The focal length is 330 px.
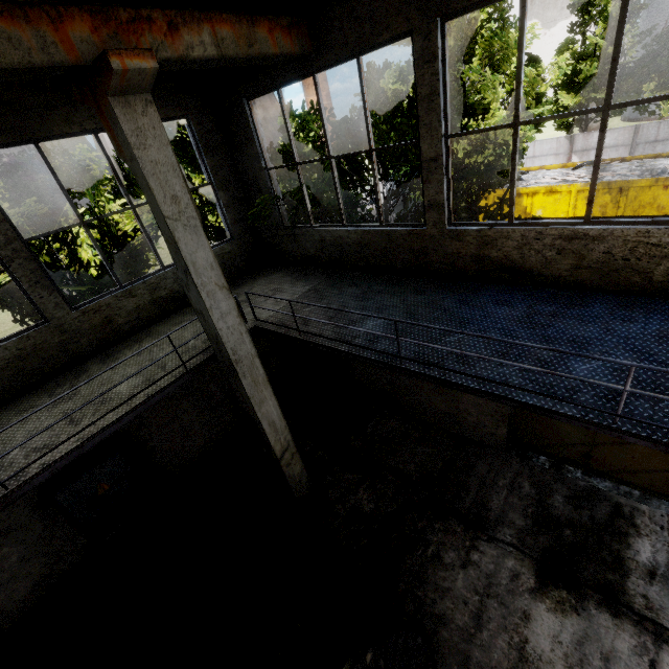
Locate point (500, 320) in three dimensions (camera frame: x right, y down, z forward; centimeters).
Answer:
(229, -19, 462)

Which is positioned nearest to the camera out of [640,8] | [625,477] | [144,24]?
[144,24]

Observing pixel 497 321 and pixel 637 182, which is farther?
pixel 637 182

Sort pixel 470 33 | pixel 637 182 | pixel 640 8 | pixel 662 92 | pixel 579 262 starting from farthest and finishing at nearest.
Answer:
pixel 662 92 → pixel 640 8 → pixel 637 182 → pixel 470 33 → pixel 579 262

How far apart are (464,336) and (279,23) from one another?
17.0 feet

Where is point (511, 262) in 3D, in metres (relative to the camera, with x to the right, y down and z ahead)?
(2.74, -1.11, 5.17)

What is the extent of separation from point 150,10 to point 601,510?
9844 mm

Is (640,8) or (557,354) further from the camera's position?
(640,8)

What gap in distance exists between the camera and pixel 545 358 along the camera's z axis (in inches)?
151

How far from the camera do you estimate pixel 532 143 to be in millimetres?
21250

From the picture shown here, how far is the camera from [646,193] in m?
14.1

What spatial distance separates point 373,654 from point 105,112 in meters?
6.59

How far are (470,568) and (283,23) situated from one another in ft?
29.9

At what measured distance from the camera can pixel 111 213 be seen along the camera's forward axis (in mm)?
6277

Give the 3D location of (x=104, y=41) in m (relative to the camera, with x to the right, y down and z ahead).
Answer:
(-2.33, -2.97, 3.39)

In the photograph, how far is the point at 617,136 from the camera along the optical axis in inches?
742

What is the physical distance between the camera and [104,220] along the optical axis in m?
9.84

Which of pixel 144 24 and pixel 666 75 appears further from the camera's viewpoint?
pixel 666 75

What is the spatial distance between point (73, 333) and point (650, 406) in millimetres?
8277

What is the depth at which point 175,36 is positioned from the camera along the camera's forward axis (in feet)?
12.6

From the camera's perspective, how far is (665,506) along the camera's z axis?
587 cm

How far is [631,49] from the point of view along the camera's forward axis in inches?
729

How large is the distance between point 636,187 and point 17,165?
2306 centimetres
